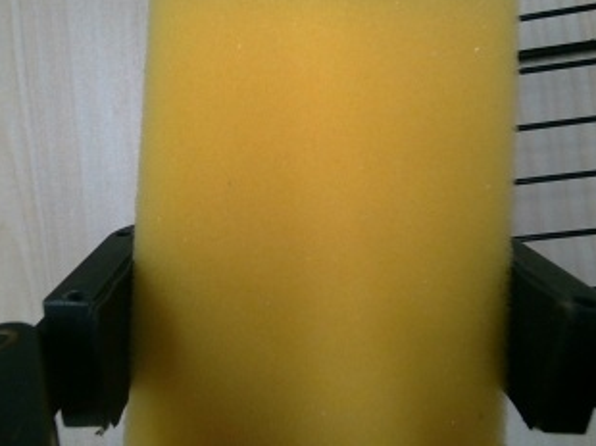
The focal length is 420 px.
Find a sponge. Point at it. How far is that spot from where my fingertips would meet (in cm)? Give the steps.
Where the fingertips would meet: pixel (297, 239), depth ≈ 11.2 cm
Sponge: pixel (323, 214), depth ≈ 6.7 cm
Forward = object depth − fingertip depth = 6.7 − 11.2 = -4.5 cm
Right of the fingertips ≈ 0.1 cm
Down from the fingertips ≈ -0.7 cm
Total distance = √(forward² + right² + down²) = √((-4.5)² + 0.1² + (-0.7)²) = 4.6 cm
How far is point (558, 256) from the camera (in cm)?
15.9
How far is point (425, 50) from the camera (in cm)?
6.5
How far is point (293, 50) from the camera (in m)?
0.066
